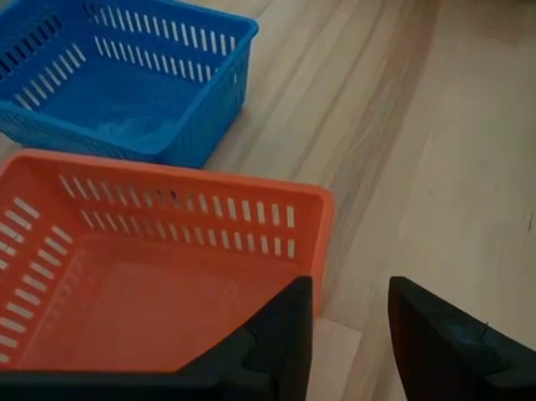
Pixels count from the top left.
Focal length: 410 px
Input: If one arm comes in from the left edge of the photo and another from the right, which arm is nearer to the blue basket @ (106, 76), right or left?
Output: left
Input: Suppose the image is mirrored across its horizontal midline. Is the blue basket @ (106, 76) then right or left of centre?
Output: left
Input: With the camera turning rightward, would whatever is at the centre of the current view leave the shot earlier or later than the orange basket @ (111, 260)?
Output: later
Input: Suppose a fan blew on the orange basket @ (111, 260) from the side that faces the centre of the picture. Which way would it get pushed, left or right?
Output: left
